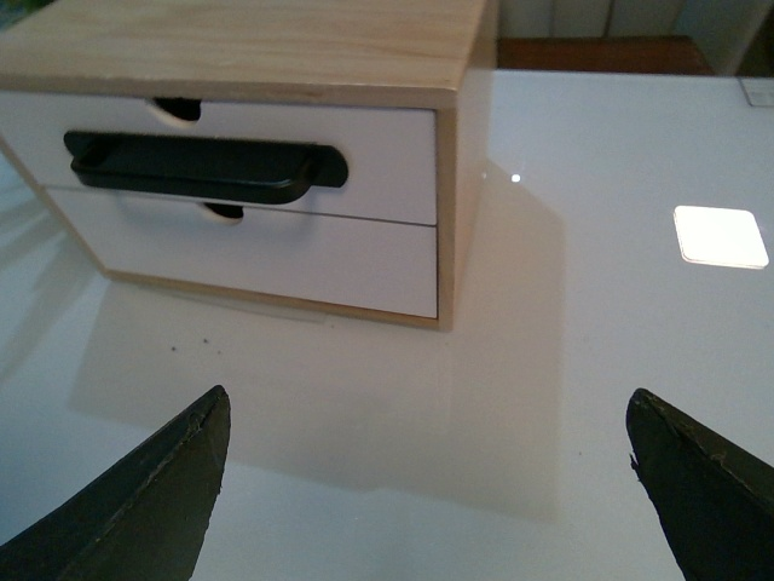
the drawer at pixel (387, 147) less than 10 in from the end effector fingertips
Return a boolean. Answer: True
